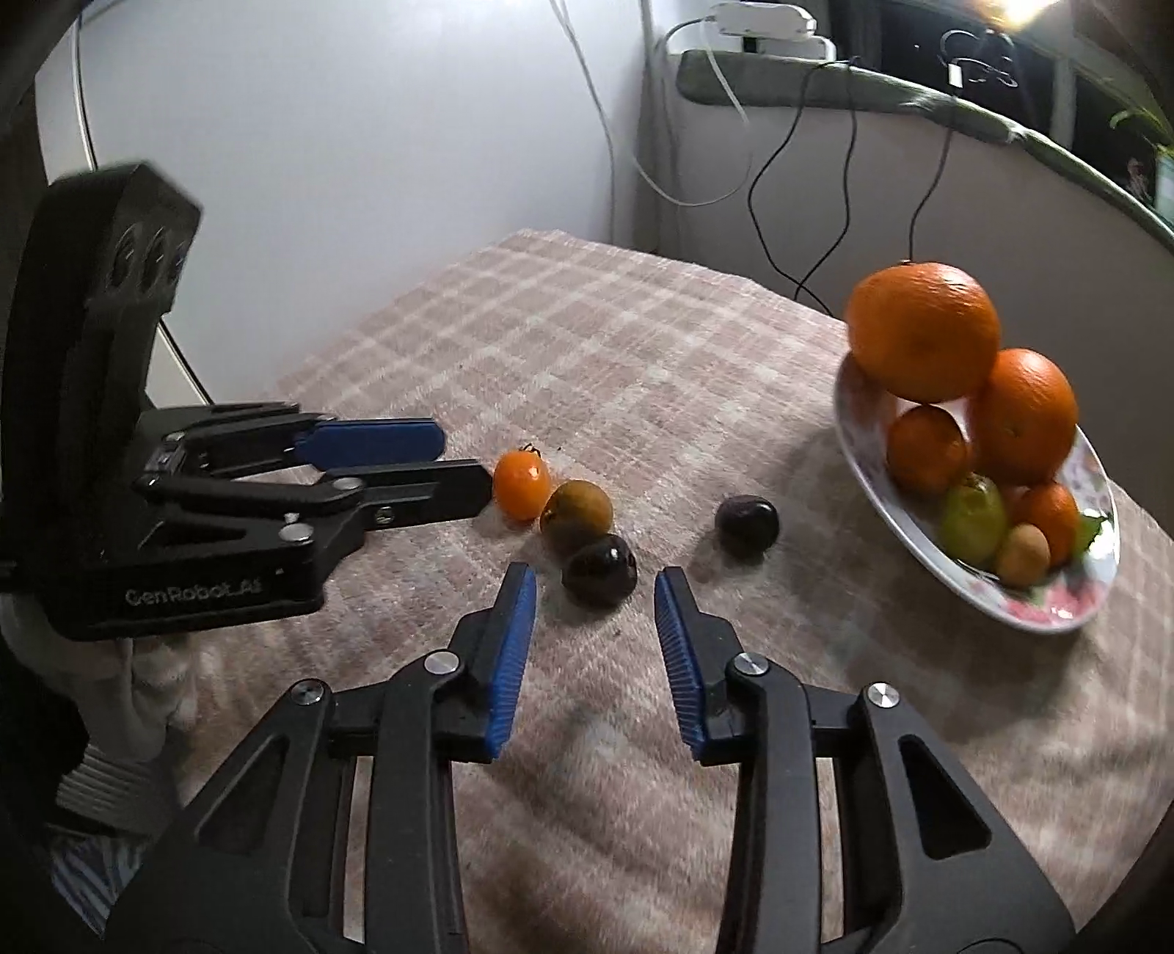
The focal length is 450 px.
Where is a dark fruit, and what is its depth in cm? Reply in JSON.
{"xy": [600, 571], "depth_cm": 14.7}
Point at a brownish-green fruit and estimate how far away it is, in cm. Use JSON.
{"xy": [577, 515], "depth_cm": 16.2}
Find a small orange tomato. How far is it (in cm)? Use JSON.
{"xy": [521, 483], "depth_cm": 17.9}
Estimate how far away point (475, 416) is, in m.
0.232
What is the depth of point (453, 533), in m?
0.183
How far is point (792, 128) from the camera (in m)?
0.372
